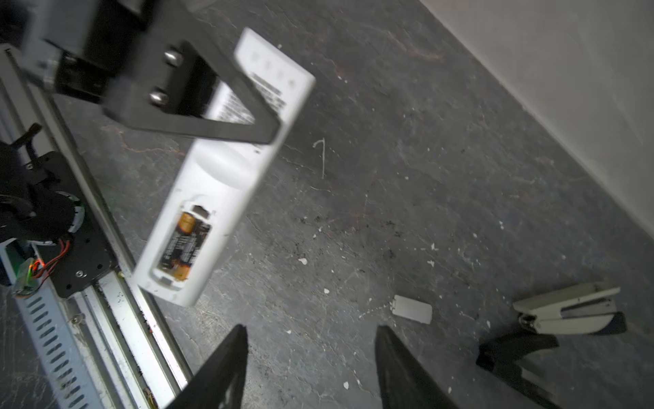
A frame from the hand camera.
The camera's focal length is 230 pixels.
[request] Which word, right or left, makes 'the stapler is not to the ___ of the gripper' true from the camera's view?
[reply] Left
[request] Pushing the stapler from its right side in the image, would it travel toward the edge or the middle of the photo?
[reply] The middle
